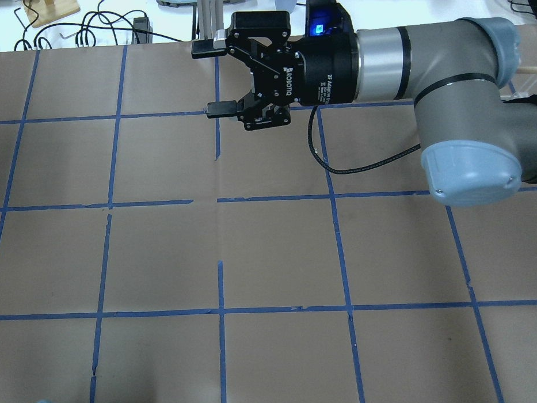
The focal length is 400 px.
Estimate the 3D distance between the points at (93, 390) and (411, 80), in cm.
70.8
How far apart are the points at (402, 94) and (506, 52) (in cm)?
9.5
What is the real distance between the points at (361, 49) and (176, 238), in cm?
54.9
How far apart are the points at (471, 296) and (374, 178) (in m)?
0.294
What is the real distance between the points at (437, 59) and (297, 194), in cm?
49.3
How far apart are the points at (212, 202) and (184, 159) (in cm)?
13.3
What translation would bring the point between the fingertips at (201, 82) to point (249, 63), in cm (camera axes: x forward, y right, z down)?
-4.7, 5.2, -0.5
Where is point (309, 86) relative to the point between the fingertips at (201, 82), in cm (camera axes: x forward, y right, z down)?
-4.8, 11.6, 2.0
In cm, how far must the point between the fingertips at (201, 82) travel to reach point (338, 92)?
15.6
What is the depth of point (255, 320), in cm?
77.5
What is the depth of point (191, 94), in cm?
100.7
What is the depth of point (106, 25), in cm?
120.0
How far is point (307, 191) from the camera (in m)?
0.878
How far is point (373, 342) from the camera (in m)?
0.746
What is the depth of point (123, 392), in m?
0.736
